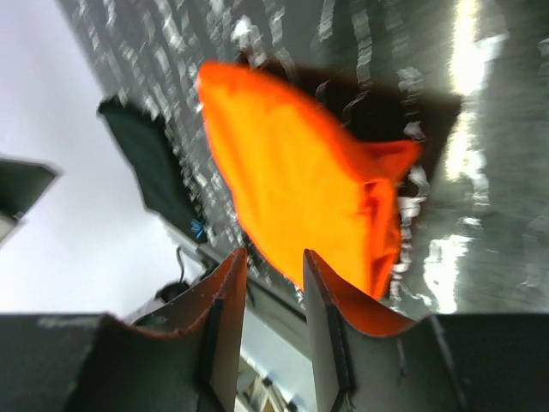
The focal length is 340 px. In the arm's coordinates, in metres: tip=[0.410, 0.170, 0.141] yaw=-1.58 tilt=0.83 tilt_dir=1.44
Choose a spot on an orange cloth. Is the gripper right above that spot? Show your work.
Orange cloth: at (311, 188)
Going straight down, the gripper lands at: (376, 178)
Gap right in the image ≈ -0.050 m
Gap up in the image ≈ -0.042 m
Image right, in the arm's axes = (cos(yaw), sin(yaw)) = (cos(-1.58), sin(-1.58)) = (-0.009, -1.000)
Image up, in the arm's axes = (-sin(yaw), cos(yaw)) = (1.000, -0.009)
Move = gap right × image right + gap up × image up = -0.050 × (-0.009, -1.000) + (-0.042) × (1.000, -0.009) = (-0.042, 0.050) m
Target = tip + move = (0.410, 0.170) + (-0.042, 0.050) = (0.368, 0.220) m
Length of the move = √((-0.042)² + 0.050²) = 0.065 m
Lined up (within 0.02 m)? 0.065 ≥ 0.02, so no
